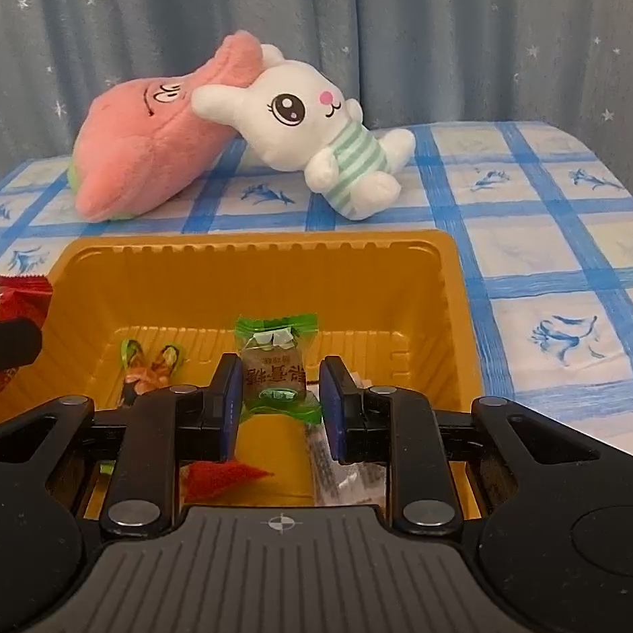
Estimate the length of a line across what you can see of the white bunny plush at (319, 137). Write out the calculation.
True span ≈ 15.6 cm
Edges: (244, 87), (399, 192)
Span in the image = √((399 − 244)² + (192 − 87)²) = 187 px
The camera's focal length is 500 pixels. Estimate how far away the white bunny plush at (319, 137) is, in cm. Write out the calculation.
Depth = focal length × true span / span in the image = 500 × 15.6 / 187 = 41.7 cm
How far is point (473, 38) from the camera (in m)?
0.592
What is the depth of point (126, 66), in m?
0.683
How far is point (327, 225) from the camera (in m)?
0.455
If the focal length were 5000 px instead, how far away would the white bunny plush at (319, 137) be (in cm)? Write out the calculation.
Depth = focal length × true span / span in the image = 5000 × 15.6 / 187 = 417.1 cm
